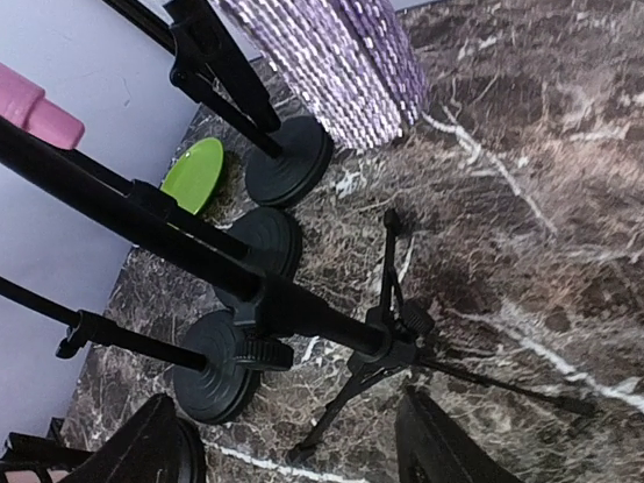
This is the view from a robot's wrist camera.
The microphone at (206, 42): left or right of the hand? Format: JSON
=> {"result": "left"}
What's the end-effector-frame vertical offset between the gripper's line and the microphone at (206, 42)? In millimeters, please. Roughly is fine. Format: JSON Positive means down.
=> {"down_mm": -83}
